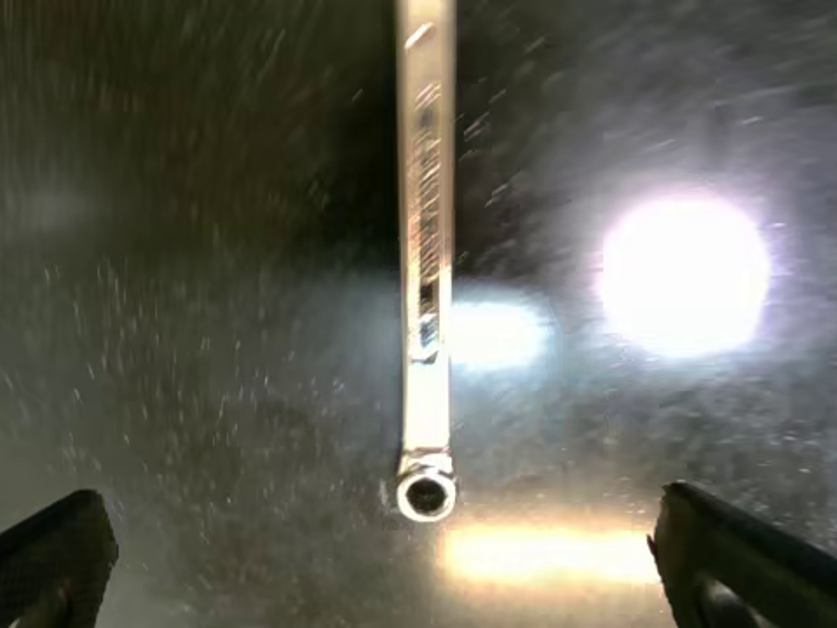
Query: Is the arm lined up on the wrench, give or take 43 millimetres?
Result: Yes.
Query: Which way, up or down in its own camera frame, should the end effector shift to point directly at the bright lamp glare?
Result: Up.
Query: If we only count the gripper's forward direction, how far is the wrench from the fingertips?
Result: 73 millimetres.
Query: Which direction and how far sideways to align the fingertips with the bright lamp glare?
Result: Right by 77 millimetres.
